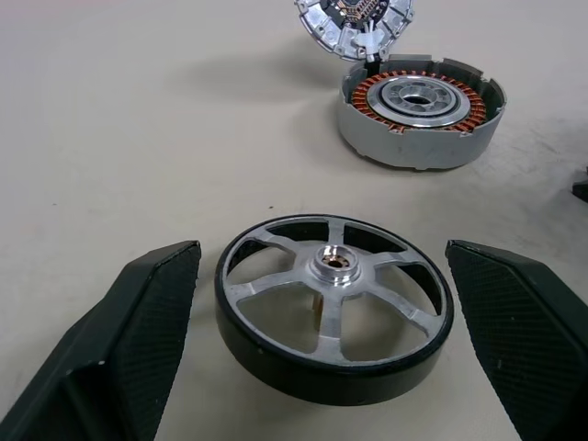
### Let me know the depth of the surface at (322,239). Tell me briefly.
I'd say 16.2 centimetres.

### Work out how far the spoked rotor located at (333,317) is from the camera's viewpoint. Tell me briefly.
Looks like 10.8 centimetres.

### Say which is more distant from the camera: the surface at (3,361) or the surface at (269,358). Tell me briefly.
The surface at (3,361), by depth.

